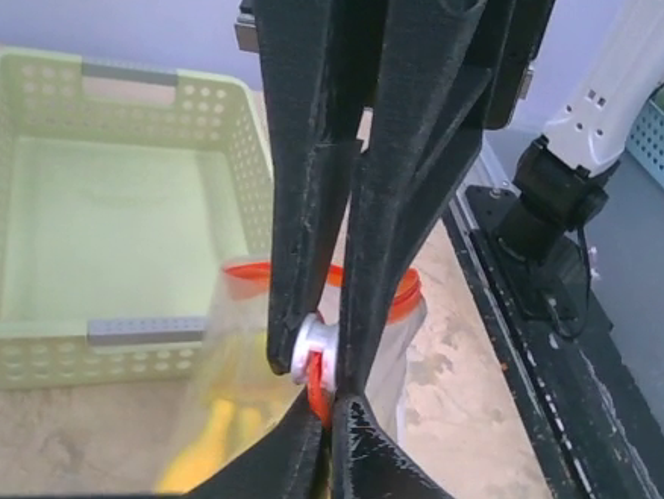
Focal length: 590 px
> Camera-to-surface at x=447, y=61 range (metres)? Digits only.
0.101
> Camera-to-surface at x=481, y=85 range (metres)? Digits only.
0.136
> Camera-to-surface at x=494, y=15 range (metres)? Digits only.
0.125
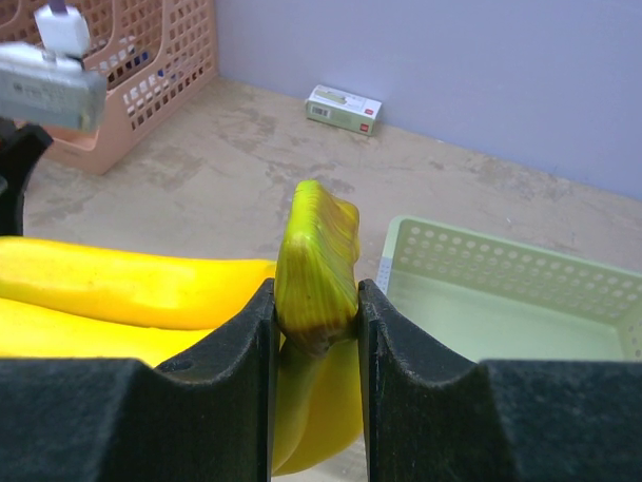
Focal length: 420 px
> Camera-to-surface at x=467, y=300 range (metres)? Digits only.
0.468
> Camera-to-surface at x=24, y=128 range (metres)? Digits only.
0.243
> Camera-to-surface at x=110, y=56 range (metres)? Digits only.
0.599
